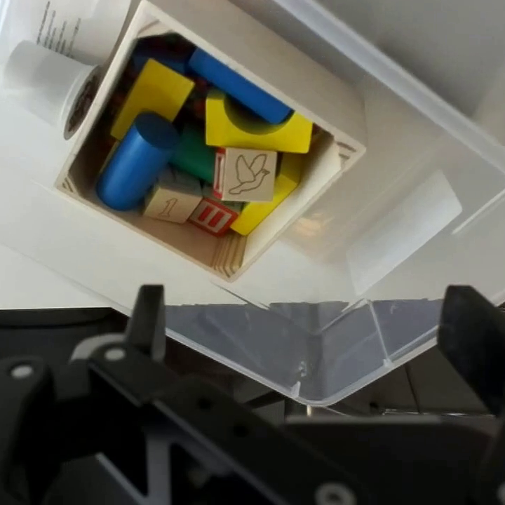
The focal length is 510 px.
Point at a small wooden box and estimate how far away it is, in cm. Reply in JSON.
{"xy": [219, 29], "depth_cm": 25.7}
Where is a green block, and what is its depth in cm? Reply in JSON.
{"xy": [191, 160], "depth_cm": 32.1}
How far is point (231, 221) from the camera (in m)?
0.349
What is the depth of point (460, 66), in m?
0.301
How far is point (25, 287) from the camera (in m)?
0.490
